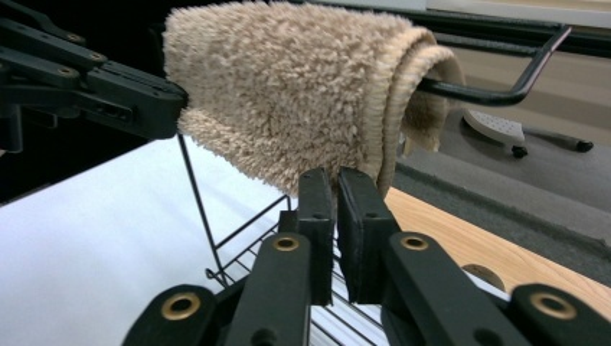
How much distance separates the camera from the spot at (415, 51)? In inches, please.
4.7 inches

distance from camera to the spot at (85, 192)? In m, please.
0.469 meters

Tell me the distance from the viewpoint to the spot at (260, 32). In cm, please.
13.8 centimeters

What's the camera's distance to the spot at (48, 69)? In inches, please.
5.3 inches

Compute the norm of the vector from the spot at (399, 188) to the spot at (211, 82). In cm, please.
133.1 centimeters

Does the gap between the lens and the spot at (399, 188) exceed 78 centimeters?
yes

